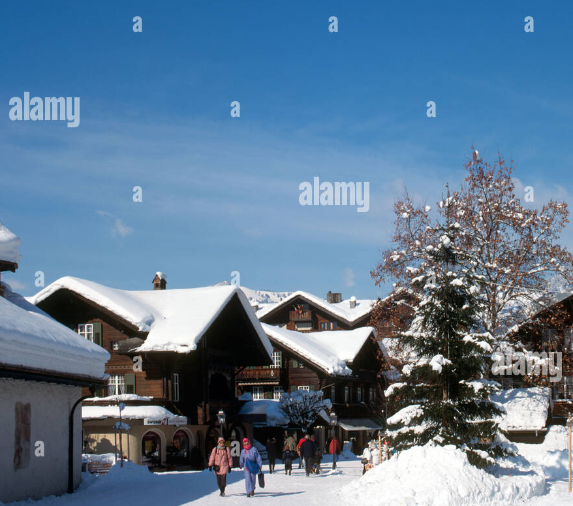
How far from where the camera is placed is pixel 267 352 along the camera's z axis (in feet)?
166

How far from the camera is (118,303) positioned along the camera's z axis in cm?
4496

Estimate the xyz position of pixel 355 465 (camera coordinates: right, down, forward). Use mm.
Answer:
(3006, 9228, 39888)

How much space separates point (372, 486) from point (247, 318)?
96.1 feet

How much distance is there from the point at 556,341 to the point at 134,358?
67.3 feet

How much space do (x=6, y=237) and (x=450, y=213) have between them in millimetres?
16357

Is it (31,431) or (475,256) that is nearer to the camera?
(31,431)

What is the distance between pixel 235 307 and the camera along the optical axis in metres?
49.4

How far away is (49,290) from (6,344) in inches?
1062

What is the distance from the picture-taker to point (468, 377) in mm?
23070

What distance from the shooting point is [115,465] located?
33.1m

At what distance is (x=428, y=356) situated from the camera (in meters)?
23.3

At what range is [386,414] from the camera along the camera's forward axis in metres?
51.6

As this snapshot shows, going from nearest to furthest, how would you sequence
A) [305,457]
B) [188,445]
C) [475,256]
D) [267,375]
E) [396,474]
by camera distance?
[396,474] < [305,457] < [475,256] < [188,445] < [267,375]

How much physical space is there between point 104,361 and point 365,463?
9.66 metres

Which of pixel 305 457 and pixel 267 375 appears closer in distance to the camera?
pixel 305 457

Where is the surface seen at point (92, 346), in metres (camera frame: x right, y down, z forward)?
(-5.40, 2.60, 25.93)

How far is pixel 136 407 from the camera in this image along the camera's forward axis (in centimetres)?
4272

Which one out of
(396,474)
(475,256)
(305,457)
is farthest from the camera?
(475,256)

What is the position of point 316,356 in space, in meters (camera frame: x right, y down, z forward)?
(1.86, 6.32, 55.76)

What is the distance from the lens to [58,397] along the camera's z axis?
957 inches

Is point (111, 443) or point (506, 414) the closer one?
point (506, 414)

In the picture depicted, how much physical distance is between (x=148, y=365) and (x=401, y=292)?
1328 centimetres
